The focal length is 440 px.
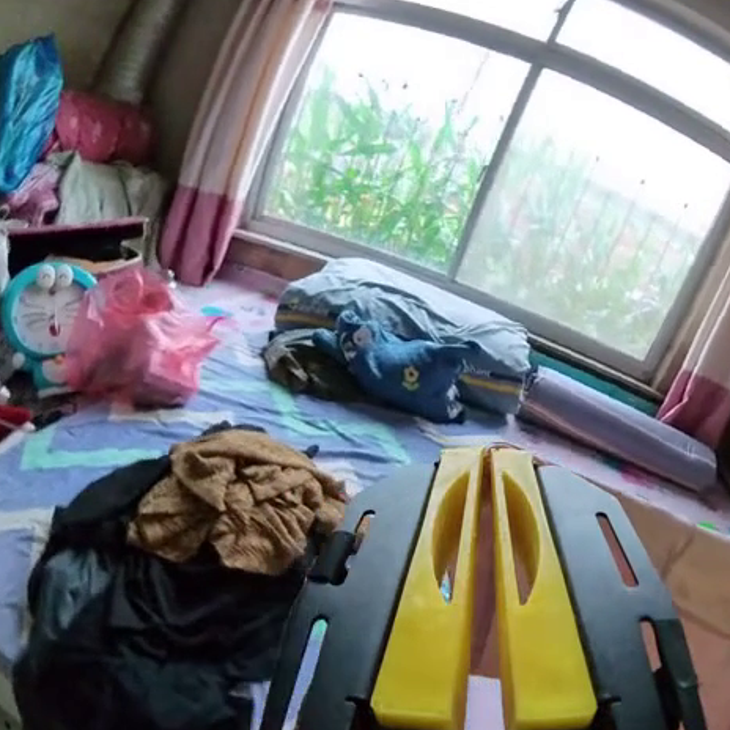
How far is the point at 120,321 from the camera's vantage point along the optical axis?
1.22 m

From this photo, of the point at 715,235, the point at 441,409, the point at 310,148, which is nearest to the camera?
the point at 441,409

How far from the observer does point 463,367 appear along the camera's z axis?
5.258 ft

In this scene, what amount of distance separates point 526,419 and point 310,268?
4.829 ft

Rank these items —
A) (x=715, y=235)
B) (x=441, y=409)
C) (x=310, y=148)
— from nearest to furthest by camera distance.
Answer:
(x=441, y=409) → (x=715, y=235) → (x=310, y=148)

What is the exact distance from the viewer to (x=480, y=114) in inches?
89.51

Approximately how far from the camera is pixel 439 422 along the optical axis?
1.59 meters

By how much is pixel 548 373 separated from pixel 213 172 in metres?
2.05

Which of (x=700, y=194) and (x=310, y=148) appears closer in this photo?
(x=700, y=194)

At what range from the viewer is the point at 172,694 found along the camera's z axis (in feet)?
1.63

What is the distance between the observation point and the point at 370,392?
1.54m

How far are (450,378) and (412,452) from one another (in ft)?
1.14

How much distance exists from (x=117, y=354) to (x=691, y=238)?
2803mm

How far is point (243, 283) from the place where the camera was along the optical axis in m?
2.60

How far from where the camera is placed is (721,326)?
176.2cm

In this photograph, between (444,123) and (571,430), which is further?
(444,123)

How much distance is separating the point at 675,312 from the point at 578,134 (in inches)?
47.07

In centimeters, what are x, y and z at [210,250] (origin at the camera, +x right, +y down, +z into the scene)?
(-88.7, -64.6, 248.6)

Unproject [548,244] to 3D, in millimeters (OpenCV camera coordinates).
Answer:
(1004, -726, 2367)

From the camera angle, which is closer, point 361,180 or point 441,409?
point 441,409

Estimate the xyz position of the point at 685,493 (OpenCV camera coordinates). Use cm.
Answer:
(152.4, 58.4, 167.0)

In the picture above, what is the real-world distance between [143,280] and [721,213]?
2.79 meters

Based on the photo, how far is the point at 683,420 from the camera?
1920 mm
